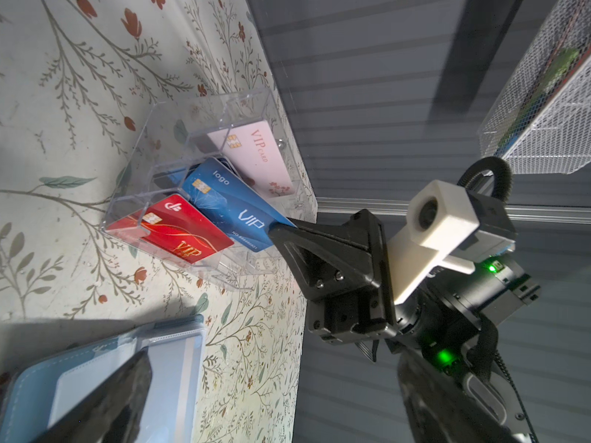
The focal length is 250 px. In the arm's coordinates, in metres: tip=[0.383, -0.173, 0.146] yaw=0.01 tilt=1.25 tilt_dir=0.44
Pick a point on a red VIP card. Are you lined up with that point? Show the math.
Red VIP card: at (171, 229)
Spot straight below the gripper: (48, 316)
Offset right in the image ≈ 0.062 m
Offset up in the image ≈ 0.039 m
Image right, in the arm's axes = (cos(yaw), sin(yaw)) = (cos(0.01), sin(0.01)) = (1.000, 0.010)
Image up, in the arm's axes = (-sin(yaw), cos(yaw)) = (-0.010, 1.000)
Move = offset right · image right + offset up · image up = 0.062 · (1.000, 0.010) + 0.039 · (-0.010, 1.000) = (0.062, 0.040) m
Target = tip + move = (0.383, -0.173) + (0.062, 0.040) = (0.445, -0.133) m
Length of the move = √(0.062² + 0.040²) = 0.074 m
Lined up (within 0.02 m)? 0.074 ≥ 0.02, so no
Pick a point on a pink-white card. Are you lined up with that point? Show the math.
Pink-white card: at (256, 161)
Spot straight below the gripper: (48, 316)
Offset right in the image ≈ 0.091 m
Offset up in the image ≈ 0.087 m
Image right, in the arm's axes = (cos(yaw), sin(yaw)) = (cos(0.01), sin(0.01)) = (1.000, 0.010)
Image up, in the arm's axes = (-sin(yaw), cos(yaw)) = (-0.010, 1.000)
Move = offset right · image right + offset up · image up = 0.091 · (1.000, 0.010) + 0.087 · (-0.010, 1.000) = (0.090, 0.088) m
Target = tip + move = (0.383, -0.173) + (0.090, 0.088) = (0.473, -0.085) m
Length of the move = √(0.090² + 0.088²) = 0.126 m
Lined up (within 0.02 m)? 0.126 ≥ 0.02, so no
